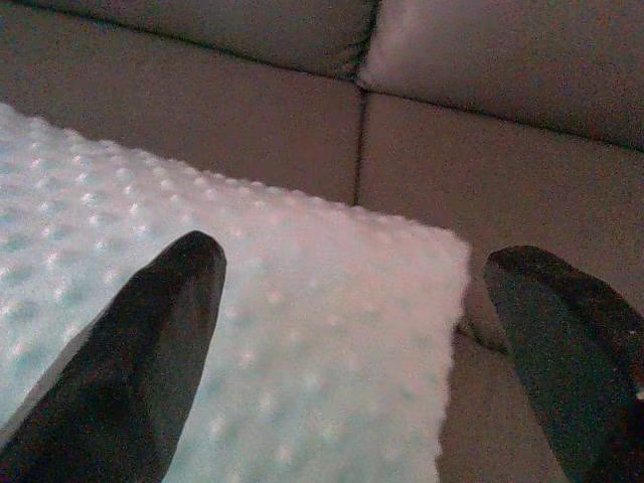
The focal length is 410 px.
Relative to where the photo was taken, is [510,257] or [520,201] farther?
[520,201]

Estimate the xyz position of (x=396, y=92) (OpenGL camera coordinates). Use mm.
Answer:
(85, 172, -486)

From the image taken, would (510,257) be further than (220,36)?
No

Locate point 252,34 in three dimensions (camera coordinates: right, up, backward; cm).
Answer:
(-8.4, 22.8, -45.8)

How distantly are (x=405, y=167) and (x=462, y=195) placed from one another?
0.061 m

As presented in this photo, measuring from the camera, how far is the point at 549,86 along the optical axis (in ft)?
1.473

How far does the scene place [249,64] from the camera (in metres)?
0.466

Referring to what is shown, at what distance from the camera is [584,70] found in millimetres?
434

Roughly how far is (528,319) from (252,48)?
46.9cm

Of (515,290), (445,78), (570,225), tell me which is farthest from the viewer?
(445,78)

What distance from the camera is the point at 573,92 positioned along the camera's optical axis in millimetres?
450

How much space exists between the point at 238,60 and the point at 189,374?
1.489 feet

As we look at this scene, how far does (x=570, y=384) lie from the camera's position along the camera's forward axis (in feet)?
0.235

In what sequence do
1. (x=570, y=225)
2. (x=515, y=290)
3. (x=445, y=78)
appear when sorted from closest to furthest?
(x=515, y=290) → (x=570, y=225) → (x=445, y=78)

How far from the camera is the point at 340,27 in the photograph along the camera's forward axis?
461 mm

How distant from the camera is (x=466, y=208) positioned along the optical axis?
37.1 cm

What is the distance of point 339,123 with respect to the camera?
0.432 m

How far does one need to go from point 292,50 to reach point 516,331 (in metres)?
0.458

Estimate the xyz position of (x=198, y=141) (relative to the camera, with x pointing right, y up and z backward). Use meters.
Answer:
(-0.115, 0.085, -0.364)

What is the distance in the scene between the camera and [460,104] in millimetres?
482

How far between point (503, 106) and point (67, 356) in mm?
514

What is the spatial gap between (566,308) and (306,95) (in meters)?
0.422

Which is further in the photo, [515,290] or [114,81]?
[114,81]
